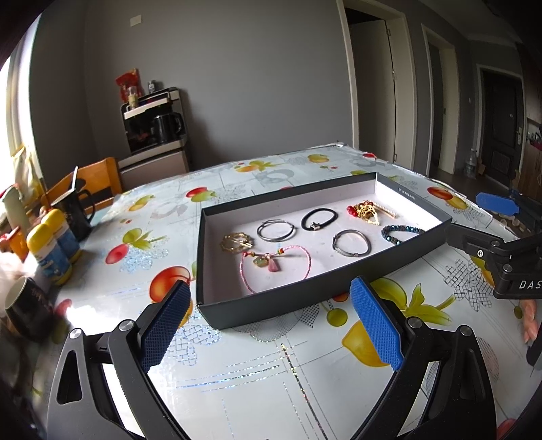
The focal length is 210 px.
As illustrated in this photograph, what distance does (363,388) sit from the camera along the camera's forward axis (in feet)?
0.347

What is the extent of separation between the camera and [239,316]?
0.524ft

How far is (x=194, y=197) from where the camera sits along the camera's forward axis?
43.4 centimetres

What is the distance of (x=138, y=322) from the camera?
0.069m

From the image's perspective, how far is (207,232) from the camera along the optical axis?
274 millimetres

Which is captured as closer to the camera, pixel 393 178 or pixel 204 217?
pixel 204 217

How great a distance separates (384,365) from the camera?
0.384 feet

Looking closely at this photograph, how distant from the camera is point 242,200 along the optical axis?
292mm

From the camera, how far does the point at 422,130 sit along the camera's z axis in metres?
1.735

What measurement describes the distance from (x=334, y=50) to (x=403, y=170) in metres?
1.420

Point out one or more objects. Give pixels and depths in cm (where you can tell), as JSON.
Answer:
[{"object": "black mug", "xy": [76, 210]}, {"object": "gold brooch", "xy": [236, 241], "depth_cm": 27.1}, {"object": "black hair tie", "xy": [319, 219]}, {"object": "dark cup", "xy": [29, 311]}, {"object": "shallow dark box", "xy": [305, 298], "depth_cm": 16.9}, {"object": "pink cord bracelet", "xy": [273, 265]}]

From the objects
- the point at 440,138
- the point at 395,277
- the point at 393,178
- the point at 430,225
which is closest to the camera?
the point at 395,277

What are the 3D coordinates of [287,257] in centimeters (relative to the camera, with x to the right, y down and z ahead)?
(1.8, 3.8, 23.8)

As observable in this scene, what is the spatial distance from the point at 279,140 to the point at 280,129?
0.276 ft

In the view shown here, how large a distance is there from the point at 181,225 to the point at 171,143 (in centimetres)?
80.2

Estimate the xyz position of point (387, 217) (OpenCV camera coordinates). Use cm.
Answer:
(17.2, -1.0, 27.7)

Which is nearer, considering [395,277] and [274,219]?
[395,277]

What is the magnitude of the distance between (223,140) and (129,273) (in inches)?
49.21
